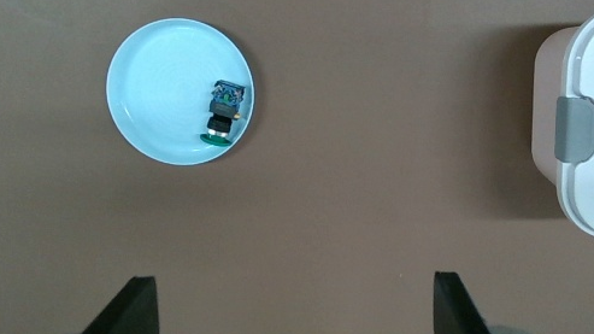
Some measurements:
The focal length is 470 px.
Measured from the camera's view, what's the offset of the plate at (162, 82) from the switch at (225, 112) in left/right, up/down and forward/back? No need to be exact.
left by 3 in, up by 1 in, forward by 1 in

Is the width of the plate at (162, 82) larger than 4.7 in?
yes

